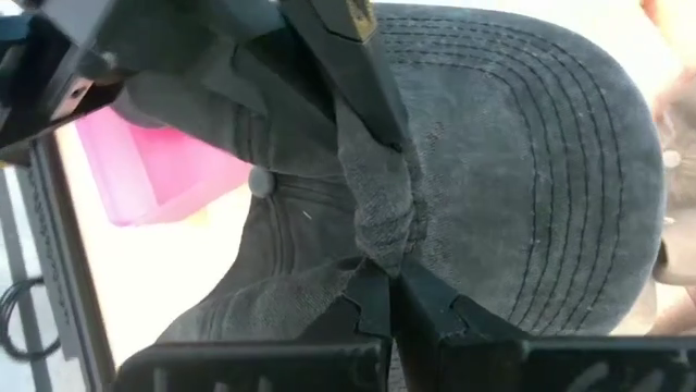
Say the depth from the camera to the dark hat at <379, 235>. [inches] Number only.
3.7
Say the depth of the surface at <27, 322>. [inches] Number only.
46.3
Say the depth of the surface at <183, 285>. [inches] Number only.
14.8
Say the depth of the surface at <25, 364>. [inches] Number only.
47.2
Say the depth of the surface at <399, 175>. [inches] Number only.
3.9
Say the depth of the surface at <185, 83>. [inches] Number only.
4.0
